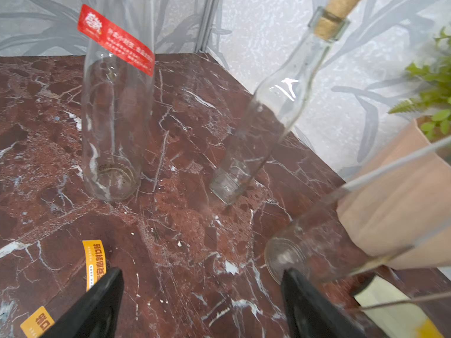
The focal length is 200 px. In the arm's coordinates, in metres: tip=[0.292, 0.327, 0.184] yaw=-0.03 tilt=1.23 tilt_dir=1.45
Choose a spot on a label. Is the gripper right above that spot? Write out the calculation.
Label: pixel (115, 40)
Going straight down, the gripper lands at: (161, 324)
Offset right in the picture ≈ -0.086 m
Offset up in the picture ≈ 0.158 m
Picture right, in the arm's axes = (cos(yaw), sin(yaw)) = (cos(-0.03), sin(-0.03)) = (1.000, -0.030)
Picture up, in the arm's axes = (-sin(yaw), cos(yaw)) = (0.030, 1.000)
Move = offset right × picture right + offset up × picture up = -0.086 × (1.000, -0.030) + 0.158 × (0.030, 1.000) = (-0.081, 0.161) m
Target = tip + move = (0.292, 0.327) + (-0.081, 0.161) = (0.211, 0.488) m
Length of the move = √((-0.081)² + 0.161²) = 0.180 m
Lined up (within 0.02 m)? 0.180 ≥ 0.02, so no
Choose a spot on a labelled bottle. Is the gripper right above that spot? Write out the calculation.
Labelled bottle: pixel (114, 113)
Going straight down, the gripper lands at: (161, 324)
Offset right in the picture ≈ -0.086 m
Offset up in the picture ≈ 0.146 m
Picture right, in the arm's axes = (cos(yaw), sin(yaw)) = (cos(-0.03), sin(-0.03)) = (1.000, -0.030)
Picture up, in the arm's axes = (-sin(yaw), cos(yaw)) = (0.030, 1.000)
Move = offset right × picture right + offset up × picture up = -0.086 × (1.000, -0.030) + 0.146 × (0.030, 1.000) = (-0.082, 0.149) m
Target = tip + move = (0.292, 0.327) + (-0.082, 0.149) = (0.210, 0.476) m
Length of the move = √((-0.082)² + 0.149²) = 0.170 m
Lined up (within 0.02 m)? 0.170 ≥ 0.02, so no
